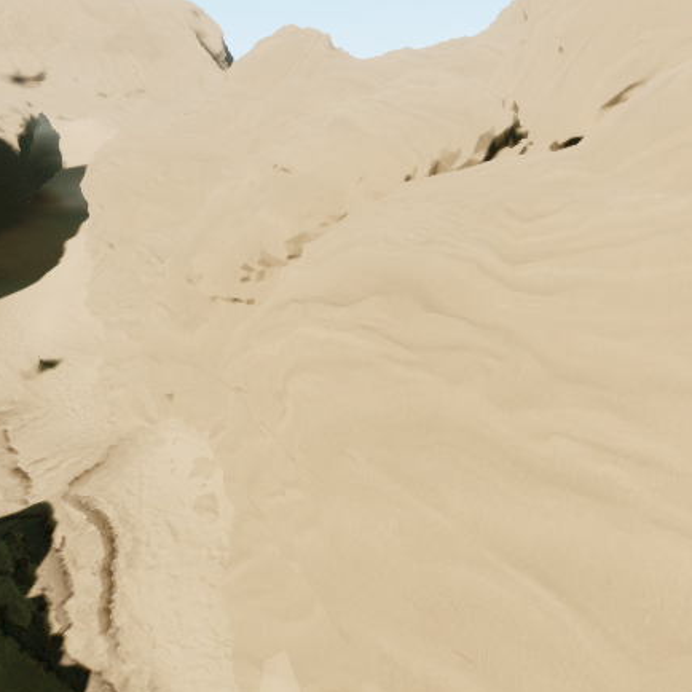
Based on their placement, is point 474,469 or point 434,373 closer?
point 474,469

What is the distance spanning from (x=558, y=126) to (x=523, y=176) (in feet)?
19.2

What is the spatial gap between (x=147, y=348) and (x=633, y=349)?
2028 cm

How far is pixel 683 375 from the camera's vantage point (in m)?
8.51

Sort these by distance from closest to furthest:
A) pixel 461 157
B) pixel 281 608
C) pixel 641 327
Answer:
1. pixel 641 327
2. pixel 281 608
3. pixel 461 157

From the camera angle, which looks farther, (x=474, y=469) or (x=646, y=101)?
(x=646, y=101)

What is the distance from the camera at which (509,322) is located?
9878 millimetres

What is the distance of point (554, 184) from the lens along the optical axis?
12.4 m

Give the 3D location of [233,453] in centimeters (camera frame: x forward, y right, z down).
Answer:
(1548, -339, 316)

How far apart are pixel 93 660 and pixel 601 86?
22.6 m

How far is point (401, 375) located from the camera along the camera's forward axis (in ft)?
32.8

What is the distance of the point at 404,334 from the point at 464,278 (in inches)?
69.4

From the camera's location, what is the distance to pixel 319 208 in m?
17.1

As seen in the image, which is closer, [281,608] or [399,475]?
[399,475]

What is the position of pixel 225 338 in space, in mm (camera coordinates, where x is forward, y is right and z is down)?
(21151, -5053, -378)

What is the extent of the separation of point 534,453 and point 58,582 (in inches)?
602

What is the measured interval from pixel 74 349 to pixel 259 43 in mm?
21525

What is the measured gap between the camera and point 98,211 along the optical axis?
33417 millimetres

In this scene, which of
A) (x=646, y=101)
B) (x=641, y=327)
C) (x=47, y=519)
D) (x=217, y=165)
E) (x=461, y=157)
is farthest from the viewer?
(x=217, y=165)

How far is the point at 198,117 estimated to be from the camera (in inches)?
1200

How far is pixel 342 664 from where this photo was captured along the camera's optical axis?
1092 cm

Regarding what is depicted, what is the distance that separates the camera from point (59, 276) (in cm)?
3758

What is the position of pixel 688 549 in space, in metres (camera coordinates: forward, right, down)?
(7.79, 4.86, 2.85)
